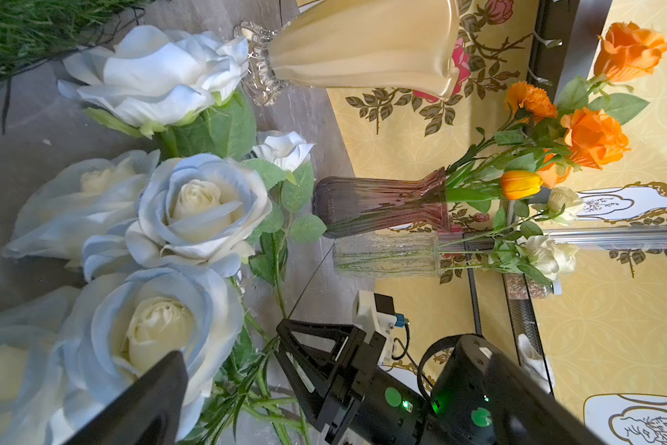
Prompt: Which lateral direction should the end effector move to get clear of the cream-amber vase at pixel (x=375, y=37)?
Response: left

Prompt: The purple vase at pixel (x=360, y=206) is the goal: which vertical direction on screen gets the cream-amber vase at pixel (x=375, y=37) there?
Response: down

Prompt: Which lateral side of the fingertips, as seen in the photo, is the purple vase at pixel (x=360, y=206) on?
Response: right

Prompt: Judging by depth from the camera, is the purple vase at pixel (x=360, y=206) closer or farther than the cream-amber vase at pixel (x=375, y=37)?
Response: farther

